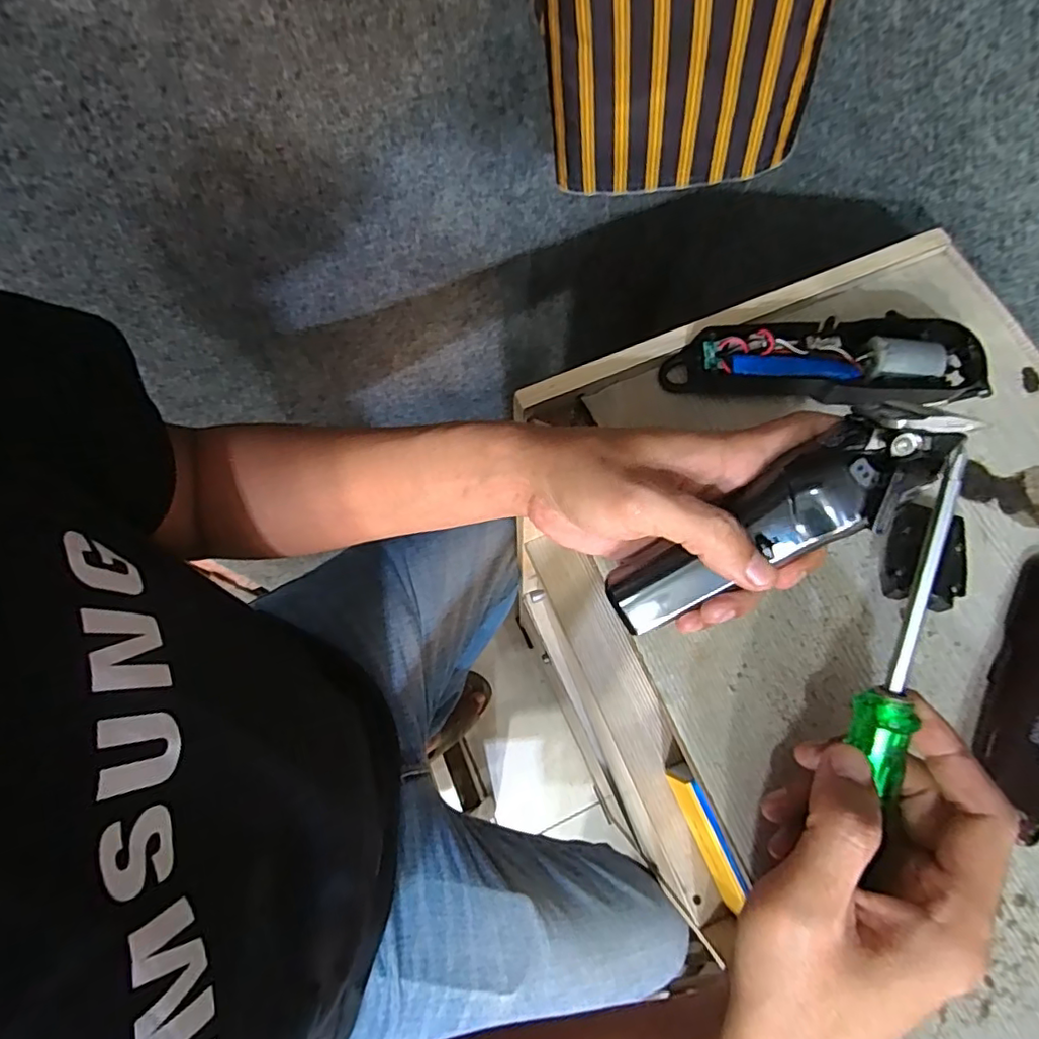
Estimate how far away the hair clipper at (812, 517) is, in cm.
26.8
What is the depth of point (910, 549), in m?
0.31
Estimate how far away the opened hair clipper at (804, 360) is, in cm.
33.6
